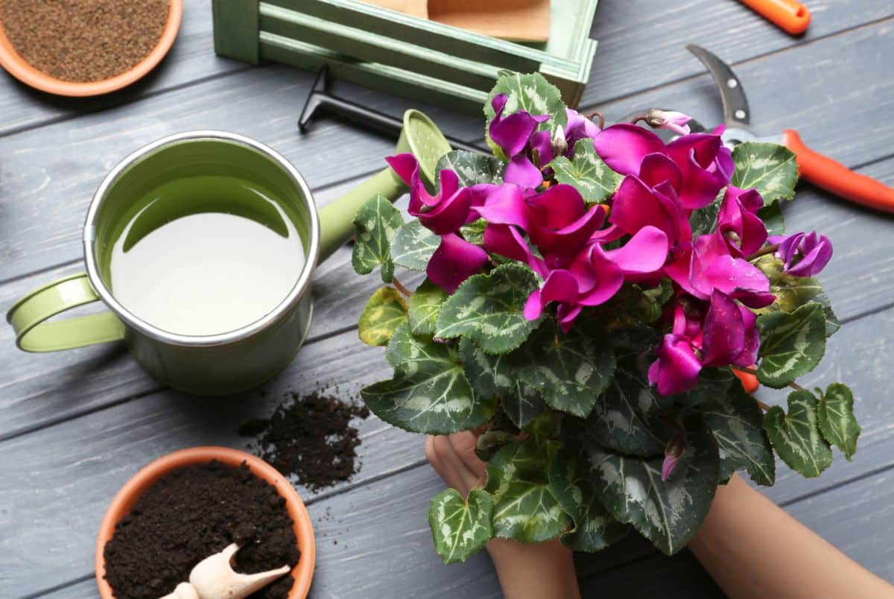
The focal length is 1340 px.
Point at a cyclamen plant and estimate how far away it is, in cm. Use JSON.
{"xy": [600, 325], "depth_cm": 59.1}
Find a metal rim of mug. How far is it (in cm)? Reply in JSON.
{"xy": [217, 337], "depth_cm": 73.1}
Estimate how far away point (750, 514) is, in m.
0.77
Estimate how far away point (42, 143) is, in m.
0.87
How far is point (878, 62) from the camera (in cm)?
93.9
